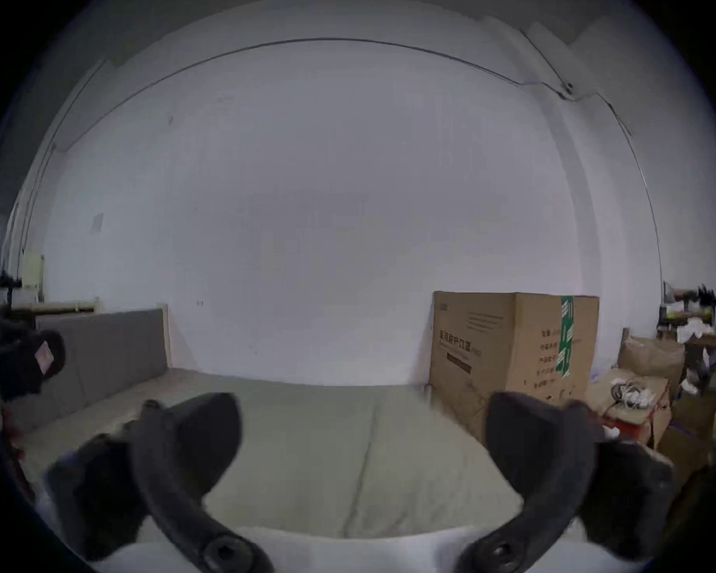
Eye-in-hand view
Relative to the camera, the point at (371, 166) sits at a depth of 111 cm.
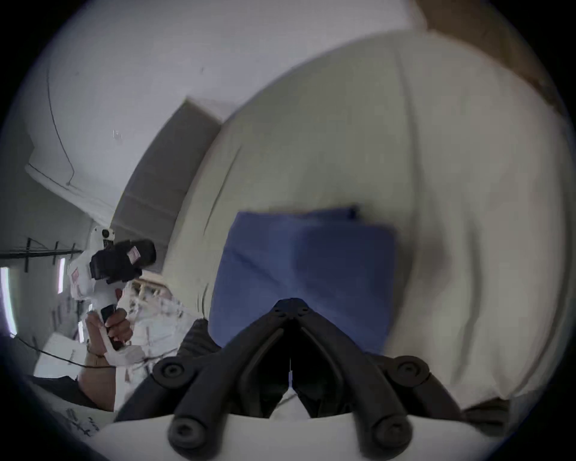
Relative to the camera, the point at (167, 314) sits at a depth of 166 cm.
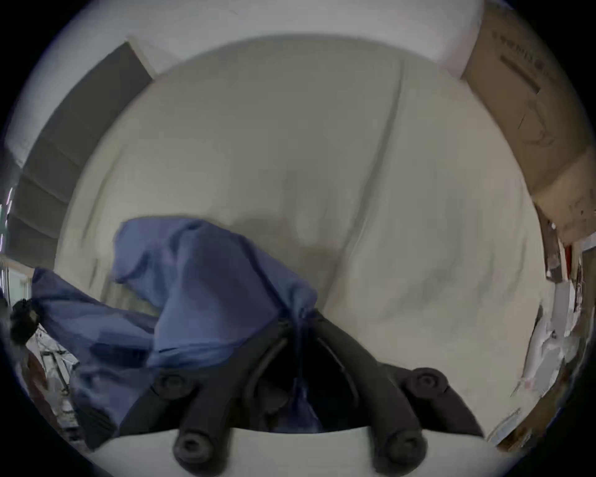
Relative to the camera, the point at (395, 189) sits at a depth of 14 cm.
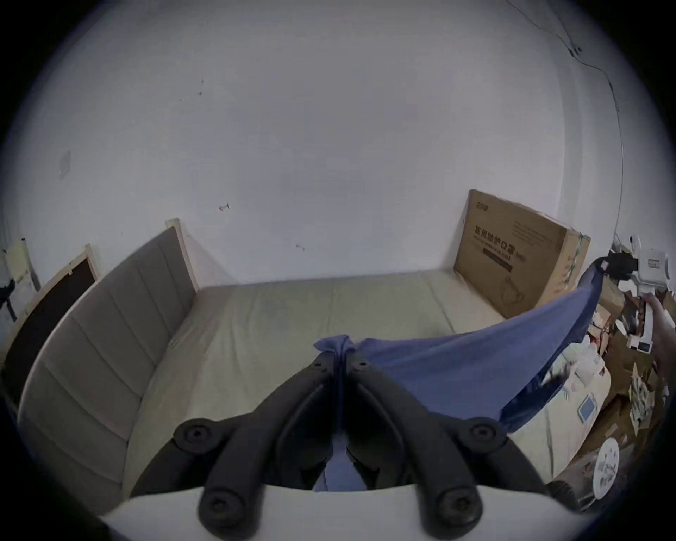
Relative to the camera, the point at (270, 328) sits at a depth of 70 cm.
